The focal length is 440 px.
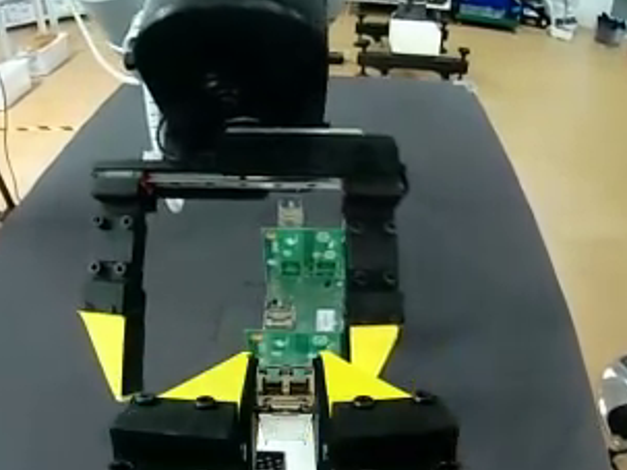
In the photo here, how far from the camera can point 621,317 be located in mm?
1205

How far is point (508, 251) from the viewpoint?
0.45 metres

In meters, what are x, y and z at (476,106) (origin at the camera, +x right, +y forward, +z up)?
(0.282, 0.689, 0.215)

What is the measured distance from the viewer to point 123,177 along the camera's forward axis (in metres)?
0.17

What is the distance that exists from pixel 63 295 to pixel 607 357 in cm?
142.4

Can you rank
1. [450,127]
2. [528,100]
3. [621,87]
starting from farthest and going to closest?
[621,87] > [528,100] > [450,127]

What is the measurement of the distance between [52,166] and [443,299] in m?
0.56

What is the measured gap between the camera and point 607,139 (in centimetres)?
197.5

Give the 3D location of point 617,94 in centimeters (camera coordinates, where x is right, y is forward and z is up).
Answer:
(214.1, 239.5, 93.0)

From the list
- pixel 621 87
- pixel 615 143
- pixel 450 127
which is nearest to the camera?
pixel 450 127

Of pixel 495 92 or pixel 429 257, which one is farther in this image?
pixel 495 92

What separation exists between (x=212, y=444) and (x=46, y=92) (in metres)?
3.24

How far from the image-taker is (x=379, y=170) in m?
0.17

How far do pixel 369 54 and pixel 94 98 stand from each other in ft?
5.57

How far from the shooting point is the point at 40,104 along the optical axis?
239.3 centimetres

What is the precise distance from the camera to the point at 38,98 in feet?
8.08

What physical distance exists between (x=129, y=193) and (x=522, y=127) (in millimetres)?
2265

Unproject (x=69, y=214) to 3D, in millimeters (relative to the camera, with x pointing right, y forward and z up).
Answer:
(-311, 496, 22)

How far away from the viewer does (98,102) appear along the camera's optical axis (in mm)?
2342

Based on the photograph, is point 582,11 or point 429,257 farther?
point 582,11

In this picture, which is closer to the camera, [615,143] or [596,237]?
[596,237]

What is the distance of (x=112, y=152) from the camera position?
0.59 metres

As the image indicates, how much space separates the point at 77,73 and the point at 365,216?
3.30 m
